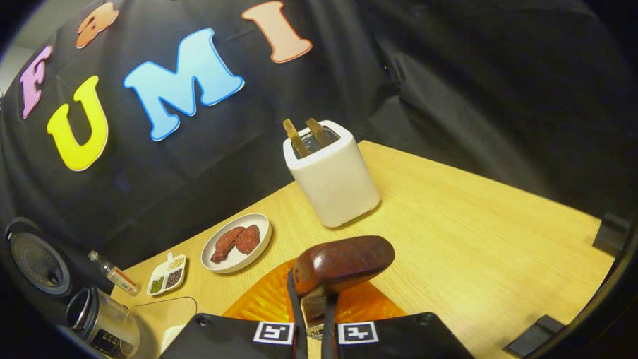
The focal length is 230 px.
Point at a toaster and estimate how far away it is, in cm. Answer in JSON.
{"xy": [332, 183], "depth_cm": 36.2}
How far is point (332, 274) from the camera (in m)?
0.072
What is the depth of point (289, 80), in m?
0.743
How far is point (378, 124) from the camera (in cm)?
87.3
